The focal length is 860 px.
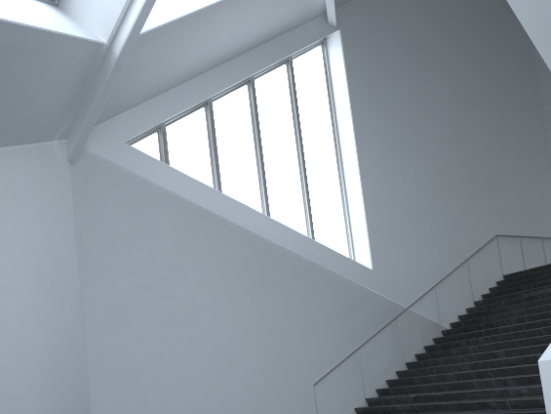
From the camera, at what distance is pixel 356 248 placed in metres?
20.3

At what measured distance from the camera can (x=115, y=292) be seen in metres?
15.2

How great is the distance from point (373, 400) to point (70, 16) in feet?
33.2

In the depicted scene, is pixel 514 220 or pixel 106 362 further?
pixel 514 220

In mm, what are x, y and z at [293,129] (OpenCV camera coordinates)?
(400, -1781, 20105)

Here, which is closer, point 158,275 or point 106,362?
point 106,362

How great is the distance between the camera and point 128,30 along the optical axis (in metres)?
13.6

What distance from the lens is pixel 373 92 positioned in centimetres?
2144

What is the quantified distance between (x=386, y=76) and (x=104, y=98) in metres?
9.48

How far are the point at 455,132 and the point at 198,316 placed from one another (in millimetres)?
10300

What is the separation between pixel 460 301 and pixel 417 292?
1670 millimetres

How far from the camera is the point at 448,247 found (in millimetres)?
22016

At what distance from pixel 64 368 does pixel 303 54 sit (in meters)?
10.5

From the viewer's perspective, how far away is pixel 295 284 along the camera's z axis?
1819cm

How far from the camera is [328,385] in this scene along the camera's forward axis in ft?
59.5

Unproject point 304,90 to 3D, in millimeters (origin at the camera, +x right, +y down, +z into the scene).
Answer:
(687, -2751, 20698)

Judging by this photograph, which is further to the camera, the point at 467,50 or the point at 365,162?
the point at 467,50

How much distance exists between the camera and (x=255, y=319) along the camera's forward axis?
17.2 meters

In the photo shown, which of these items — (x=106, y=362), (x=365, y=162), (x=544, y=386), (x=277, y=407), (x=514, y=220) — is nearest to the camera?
(x=544, y=386)

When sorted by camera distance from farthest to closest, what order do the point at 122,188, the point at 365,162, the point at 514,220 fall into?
the point at 514,220 > the point at 365,162 > the point at 122,188

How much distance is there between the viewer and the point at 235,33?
17.7 metres

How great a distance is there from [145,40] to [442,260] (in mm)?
10232

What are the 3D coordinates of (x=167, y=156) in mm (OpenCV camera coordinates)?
(-2171, -1002, 17352)
